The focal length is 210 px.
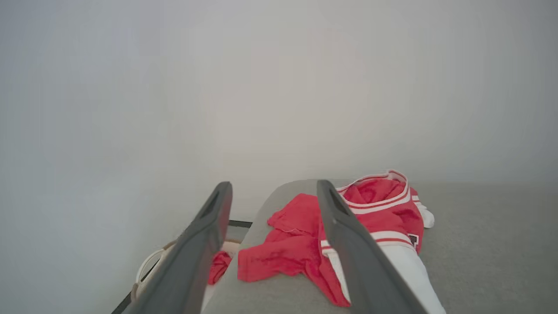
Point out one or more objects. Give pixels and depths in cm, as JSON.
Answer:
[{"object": "white wall", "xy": [279, 87], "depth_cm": 61.4}]

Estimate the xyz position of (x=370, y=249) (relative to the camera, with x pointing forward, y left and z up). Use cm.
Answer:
(6.3, -2.8, -2.9)

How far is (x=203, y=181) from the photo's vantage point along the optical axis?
33.49 inches

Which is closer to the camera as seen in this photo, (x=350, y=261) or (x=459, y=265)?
(x=350, y=261)

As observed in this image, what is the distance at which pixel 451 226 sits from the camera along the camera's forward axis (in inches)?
11.70

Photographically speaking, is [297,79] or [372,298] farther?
[297,79]

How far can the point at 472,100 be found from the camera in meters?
0.498

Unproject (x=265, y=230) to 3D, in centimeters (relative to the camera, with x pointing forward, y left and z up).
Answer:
(37.2, 2.1, -13.9)

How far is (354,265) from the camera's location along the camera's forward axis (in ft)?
0.209

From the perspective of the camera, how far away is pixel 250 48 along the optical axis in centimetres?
59.1

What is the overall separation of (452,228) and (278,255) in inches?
9.80

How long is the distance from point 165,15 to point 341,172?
70.7cm

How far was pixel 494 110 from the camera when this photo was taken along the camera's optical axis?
492 millimetres

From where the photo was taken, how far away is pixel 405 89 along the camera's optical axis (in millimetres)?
529

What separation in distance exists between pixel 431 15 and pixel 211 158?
2.463ft

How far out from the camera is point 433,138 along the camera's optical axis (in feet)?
1.820

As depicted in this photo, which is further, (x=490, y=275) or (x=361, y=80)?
(x=361, y=80)

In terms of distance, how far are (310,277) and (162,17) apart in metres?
0.765
